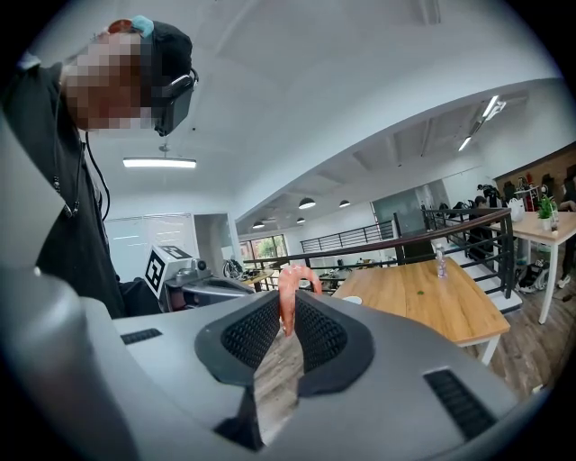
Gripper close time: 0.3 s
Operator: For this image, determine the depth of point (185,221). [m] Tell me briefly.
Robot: Roughly 2.49 m.
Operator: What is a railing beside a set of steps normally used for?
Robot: It gives people something to hold and helps keep them from falling.
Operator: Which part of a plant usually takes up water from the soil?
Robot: The roots
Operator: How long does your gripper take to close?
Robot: My gripper takes 0.3 s to close.
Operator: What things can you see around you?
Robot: I can see a curled pink object in my gripper, a wooden table with a bottle on it, dark railings, ceiling lights, potted greenery and a person in dark clothes.
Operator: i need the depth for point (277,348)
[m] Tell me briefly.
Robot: I'd say 1.28 m.
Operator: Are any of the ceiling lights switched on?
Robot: Yes, there are lit lights on the ceiling.
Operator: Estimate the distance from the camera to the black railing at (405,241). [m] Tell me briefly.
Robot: It's roughly 1.01 m from the lens.
